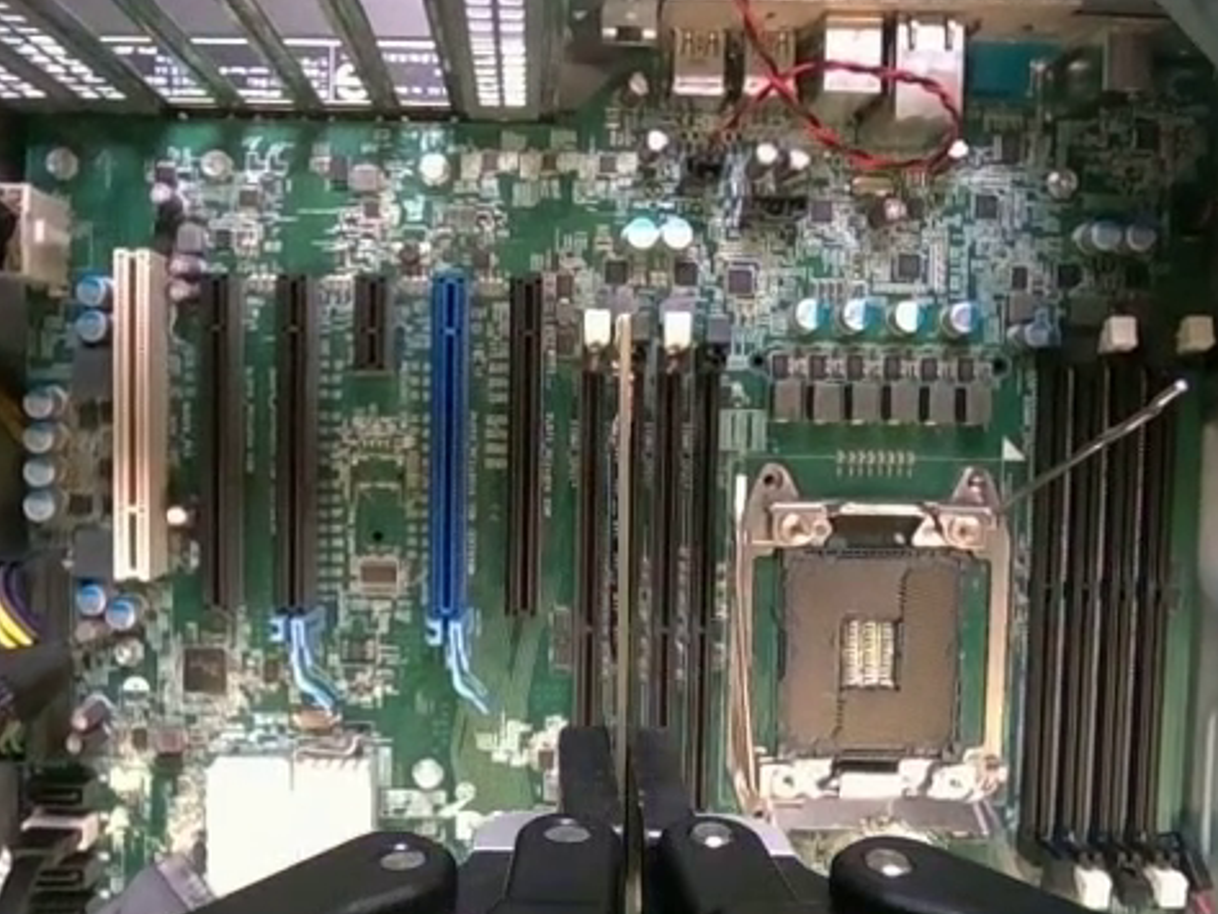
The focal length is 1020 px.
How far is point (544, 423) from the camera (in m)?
0.271
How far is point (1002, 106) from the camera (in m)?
0.270
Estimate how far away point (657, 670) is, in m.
0.275
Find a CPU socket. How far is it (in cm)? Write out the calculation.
Pixel: (871, 642)
Opposite edges: (868, 819), (876, 502)
Size in the image = √((876 - 868)² + (819 - 502)²) = 317 px
Real size ≈ 8.6 cm
Depth = focal length × real size / size in the image = 1020 × 8.6 / 317 = 27.7 cm
